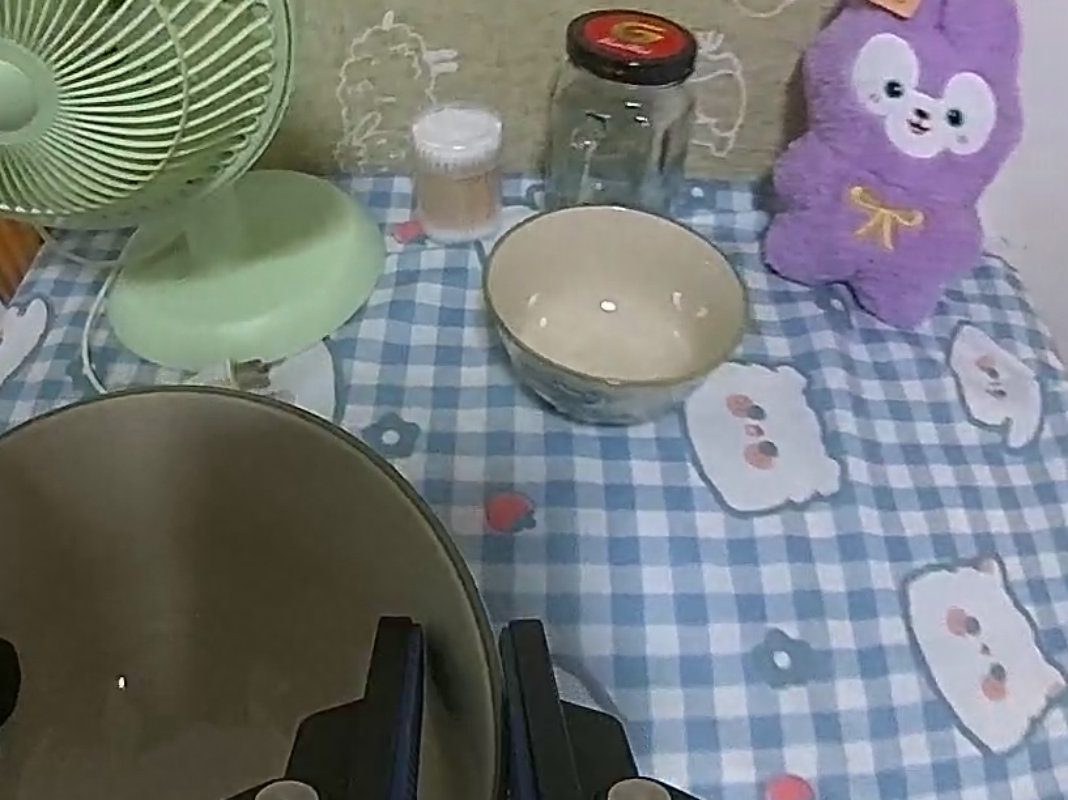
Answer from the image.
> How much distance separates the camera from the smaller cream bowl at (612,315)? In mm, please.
Roughly 411 mm.
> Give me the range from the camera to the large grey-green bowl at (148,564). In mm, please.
Roughly 154 mm.
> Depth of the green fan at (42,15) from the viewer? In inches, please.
Roughly 8.5 in.
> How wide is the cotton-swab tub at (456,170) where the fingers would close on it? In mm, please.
Roughly 48 mm.
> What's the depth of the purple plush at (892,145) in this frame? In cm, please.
Roughly 38.0 cm.
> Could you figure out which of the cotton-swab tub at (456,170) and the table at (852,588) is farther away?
The cotton-swab tub.
